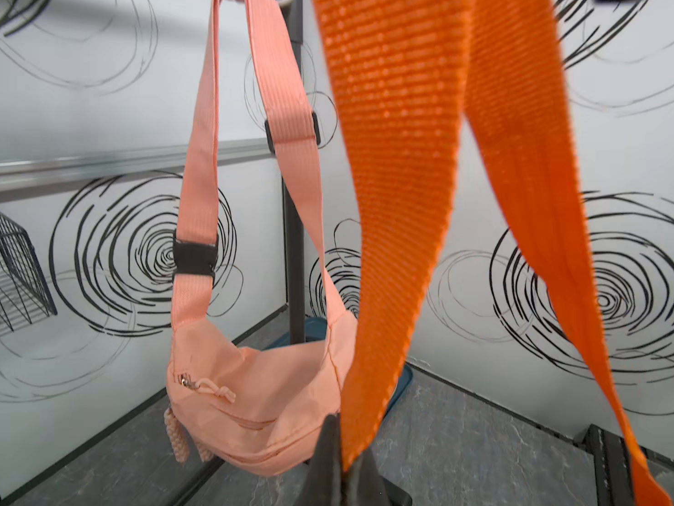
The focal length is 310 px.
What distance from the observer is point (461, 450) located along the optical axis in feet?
1.70

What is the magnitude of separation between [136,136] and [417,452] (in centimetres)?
67.2

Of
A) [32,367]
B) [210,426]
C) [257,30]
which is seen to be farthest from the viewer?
[32,367]

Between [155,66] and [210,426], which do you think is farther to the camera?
[155,66]

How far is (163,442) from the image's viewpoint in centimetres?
52.5

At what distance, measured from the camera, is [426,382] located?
0.64 metres

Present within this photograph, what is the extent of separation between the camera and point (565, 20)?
0.42m

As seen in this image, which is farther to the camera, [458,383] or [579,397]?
[458,383]

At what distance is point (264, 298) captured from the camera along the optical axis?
0.84 metres

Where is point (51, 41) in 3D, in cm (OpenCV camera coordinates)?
(-36.0, -25.1, 39.3)

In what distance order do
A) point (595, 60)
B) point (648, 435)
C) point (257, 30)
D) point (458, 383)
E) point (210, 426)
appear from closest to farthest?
point (257, 30) → point (210, 426) → point (595, 60) → point (648, 435) → point (458, 383)

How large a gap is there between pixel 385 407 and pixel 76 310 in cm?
60.6

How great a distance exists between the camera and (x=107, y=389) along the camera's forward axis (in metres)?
0.56

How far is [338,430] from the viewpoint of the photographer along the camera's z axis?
83mm

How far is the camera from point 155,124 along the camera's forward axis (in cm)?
51.5

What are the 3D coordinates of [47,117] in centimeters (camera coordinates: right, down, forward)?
(-38.0, -16.7, 40.8)

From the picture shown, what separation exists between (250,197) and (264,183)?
0.166ft

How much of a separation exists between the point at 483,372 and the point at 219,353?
549mm

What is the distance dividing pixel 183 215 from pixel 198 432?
197 millimetres

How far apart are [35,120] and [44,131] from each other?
1.4 centimetres

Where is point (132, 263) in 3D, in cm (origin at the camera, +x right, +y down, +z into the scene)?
(-36.1, 1.7, 54.8)

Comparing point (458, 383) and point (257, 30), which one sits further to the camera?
point (458, 383)

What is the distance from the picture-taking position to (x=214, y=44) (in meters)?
0.25
